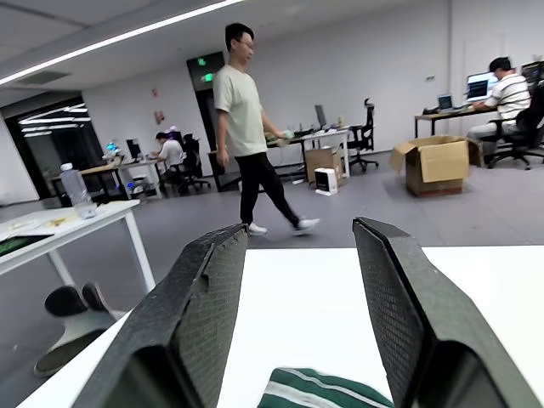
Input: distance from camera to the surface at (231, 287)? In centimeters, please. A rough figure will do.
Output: It's roughly 8 centimeters from the lens.
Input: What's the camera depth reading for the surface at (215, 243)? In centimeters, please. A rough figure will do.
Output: Somewhere near 7 centimeters.
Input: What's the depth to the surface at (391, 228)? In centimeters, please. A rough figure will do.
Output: It's about 8 centimeters away.
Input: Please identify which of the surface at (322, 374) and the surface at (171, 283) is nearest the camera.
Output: The surface at (171, 283) is nearer the lens.
